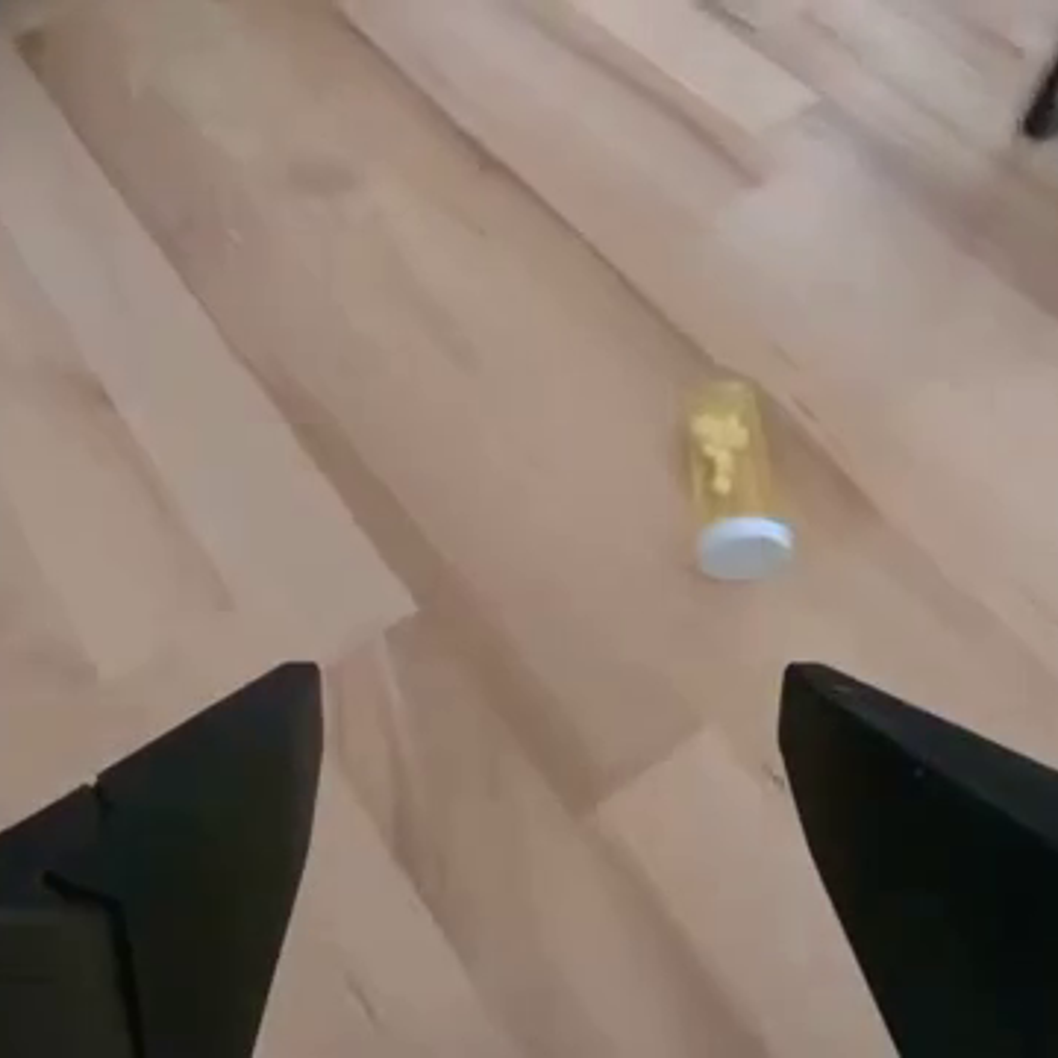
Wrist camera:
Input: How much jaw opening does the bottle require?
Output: 3 cm, roughly.
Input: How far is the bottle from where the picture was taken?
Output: I'd estimate 31 cm.
